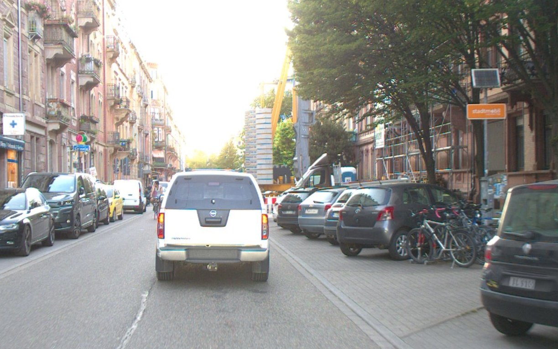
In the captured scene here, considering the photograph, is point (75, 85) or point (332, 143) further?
point (332, 143)

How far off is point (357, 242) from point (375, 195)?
1.31m

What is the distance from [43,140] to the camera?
33.9 metres

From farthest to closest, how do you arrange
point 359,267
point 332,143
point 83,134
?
point 332,143, point 83,134, point 359,267

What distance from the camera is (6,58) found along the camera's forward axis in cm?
2917

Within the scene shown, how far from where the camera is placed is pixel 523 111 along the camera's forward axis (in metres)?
29.1

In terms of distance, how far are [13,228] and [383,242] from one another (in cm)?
767

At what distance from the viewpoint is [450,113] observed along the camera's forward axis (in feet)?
115

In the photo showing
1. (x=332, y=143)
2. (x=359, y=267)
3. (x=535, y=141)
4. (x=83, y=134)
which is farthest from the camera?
(x=332, y=143)

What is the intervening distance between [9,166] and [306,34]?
12.6m

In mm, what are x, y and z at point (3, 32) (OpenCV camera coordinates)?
(-10660, -5254, 28067)

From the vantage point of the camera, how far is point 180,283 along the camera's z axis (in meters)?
11.5

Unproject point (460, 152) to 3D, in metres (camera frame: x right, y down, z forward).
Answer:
(8.81, -1.02, 36.47)

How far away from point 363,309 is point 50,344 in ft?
13.4

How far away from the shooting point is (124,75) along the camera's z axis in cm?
7047

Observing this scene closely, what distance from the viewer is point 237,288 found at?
11211mm

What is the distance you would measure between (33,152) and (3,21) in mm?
6432

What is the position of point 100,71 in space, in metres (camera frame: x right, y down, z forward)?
(-11.58, -6.37, 47.34)

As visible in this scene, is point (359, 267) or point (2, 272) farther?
point (359, 267)

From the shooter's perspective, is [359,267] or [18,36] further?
[18,36]

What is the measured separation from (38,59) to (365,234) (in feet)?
76.1

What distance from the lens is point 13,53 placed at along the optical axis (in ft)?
96.7

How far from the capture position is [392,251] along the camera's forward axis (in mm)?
15253
